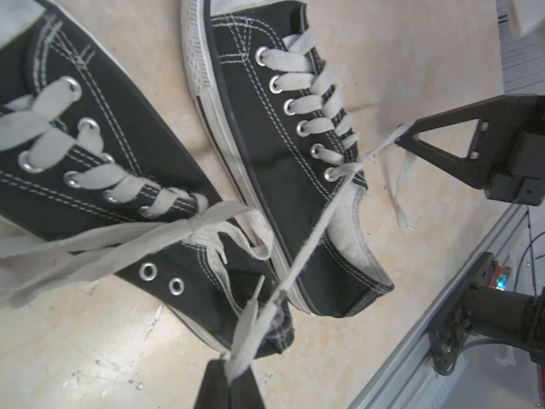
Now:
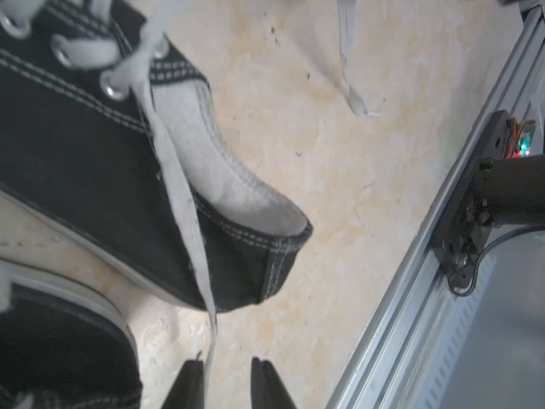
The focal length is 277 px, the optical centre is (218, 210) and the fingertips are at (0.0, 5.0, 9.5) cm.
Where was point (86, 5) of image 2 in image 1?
[342, 139]
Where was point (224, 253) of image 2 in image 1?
[333, 280]
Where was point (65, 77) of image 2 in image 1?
[309, 162]
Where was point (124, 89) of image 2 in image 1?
[335, 177]
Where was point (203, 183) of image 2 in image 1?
[338, 237]
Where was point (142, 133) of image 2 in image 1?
[326, 199]
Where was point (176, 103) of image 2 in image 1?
[345, 192]
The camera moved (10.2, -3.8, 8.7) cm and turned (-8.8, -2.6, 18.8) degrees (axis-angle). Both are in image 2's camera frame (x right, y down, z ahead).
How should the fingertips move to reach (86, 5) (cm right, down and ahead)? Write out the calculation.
Same point in image 1: (342, 139)
Lens distortion: small
Without the rotation = (342, 139) rotated by (8.8, 2.6, -18.8) degrees = (326, 48)
Parallax in x = 326 − 86 = 240 px
Pixels from centre = 326 − 218 = 108 px
Depth = (focal length × move right − pixels from centre × move ahead) ÷ parallax = (277 × 10.2 − 108 × 8.7) ÷ 240 = (2825.4 − 939.6) ÷ 240 = 1885.8 ÷ 240 = 7.9 cm
Right of the camera ≈ -3.8 cm
Down from the camera ≈ -5.5 cm
Offset = (right, down, depth) − fingertips = (-3.8, -5.5, 7.9) − (0.0, 5.0, 9.5) = (-3.8, -10.5, -1.6) cm
Between the fingers? no
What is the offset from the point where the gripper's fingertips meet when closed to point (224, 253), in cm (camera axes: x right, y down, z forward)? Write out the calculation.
Same point in image 1: (333, 280)
Lens distortion: small
Without the rotation = (333, 280) rotated by (8.8, 2.6, -18.8) degrees = (356, 195)
Parallax in x = 356 − 224 = 132 px
Pixels from centre = 356 − 218 = 138 px
Depth = (focal length × move right − pixels from centre × move ahead) ÷ parallax = (277 × 10.2 − 138 × 8.7) ÷ 132 = (2825.4 − 1200.6) ÷ 132 = 1624.8 ÷ 132 = 12.3 cm
Right of the camera = (x − centre x) × depth ÷ focal length = (224 − 218) × 12.3 ÷ 277 = 0.3 cm
Down from the camera = (y − centre y) × depth ÷ focal length = (253 − 210) × 12.3 ÷ 277 = 1.9 cm
Offset = (right, down, depth) − fingertips = (0.3, 1.9, 12.3) − (0.0, 5.0, 9.5) = (0.3, -3.1, 2.8) cm
Between the fingers? no
